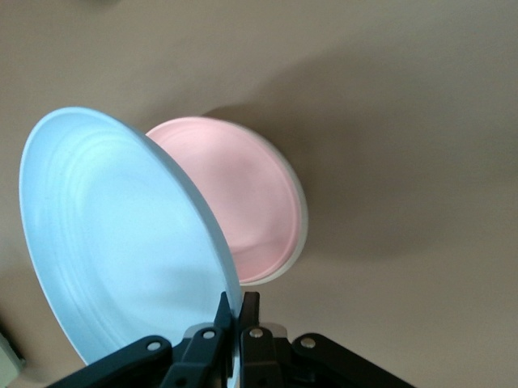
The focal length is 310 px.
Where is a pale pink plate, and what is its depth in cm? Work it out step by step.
Location: (248, 185)
Edges: (198, 117), (291, 265)
Apparent size = √((291 − 198)² + (265 − 117)²) = 175 px
Actual size ≈ 17.5 cm
Depth = focal length × actual size / apparent size = 310 × 17.5 / 175 = 31.0 cm
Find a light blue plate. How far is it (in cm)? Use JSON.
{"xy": [130, 254], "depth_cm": 22.5}
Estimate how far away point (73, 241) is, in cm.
24.2
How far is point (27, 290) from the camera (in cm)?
55.7
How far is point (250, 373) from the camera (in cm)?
8.8
